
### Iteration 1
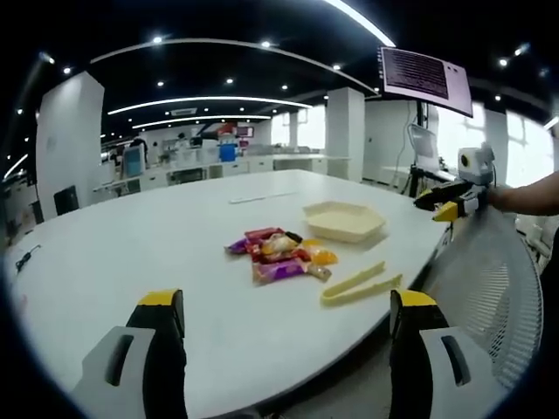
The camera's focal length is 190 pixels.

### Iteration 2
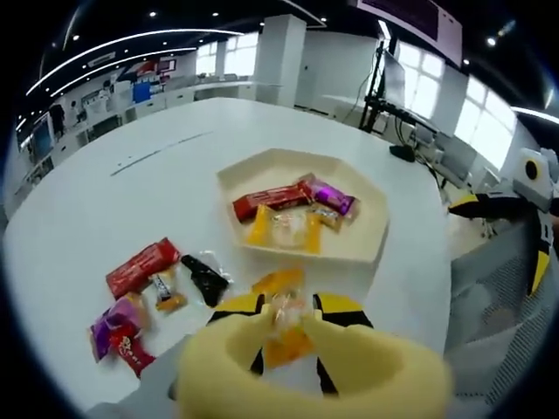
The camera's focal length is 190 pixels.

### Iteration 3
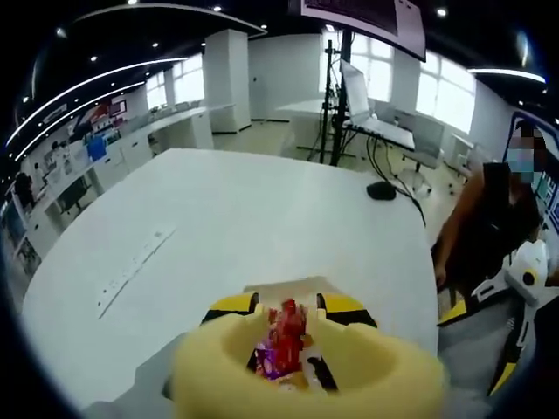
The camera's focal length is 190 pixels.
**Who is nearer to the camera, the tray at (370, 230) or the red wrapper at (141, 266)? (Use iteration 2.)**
The red wrapper is nearer the lens.

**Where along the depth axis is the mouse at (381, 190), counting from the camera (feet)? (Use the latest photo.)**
It's about 1.5 feet away.

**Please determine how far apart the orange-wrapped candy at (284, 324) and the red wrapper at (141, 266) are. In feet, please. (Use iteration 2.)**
It comes to 0.4 feet.

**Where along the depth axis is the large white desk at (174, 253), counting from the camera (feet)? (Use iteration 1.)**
Somewhere near 1.1 feet.

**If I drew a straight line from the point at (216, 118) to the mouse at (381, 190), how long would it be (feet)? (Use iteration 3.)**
About 13.5 feet apart.

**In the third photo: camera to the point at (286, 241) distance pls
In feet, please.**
Maybe 1.1 feet.

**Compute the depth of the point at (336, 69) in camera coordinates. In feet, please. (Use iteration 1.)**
Approximately 9.1 feet.

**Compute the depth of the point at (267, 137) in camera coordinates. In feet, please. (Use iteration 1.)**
Roughly 19.3 feet from the viewpoint.

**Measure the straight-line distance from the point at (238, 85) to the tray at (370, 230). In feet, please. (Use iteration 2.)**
roughly 9.7 feet

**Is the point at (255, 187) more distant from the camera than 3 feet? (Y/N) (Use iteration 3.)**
N

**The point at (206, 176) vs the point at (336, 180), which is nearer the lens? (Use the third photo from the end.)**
Going with the point at (336, 180).

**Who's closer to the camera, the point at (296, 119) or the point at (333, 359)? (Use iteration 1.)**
The point at (333, 359) is the nearer one.

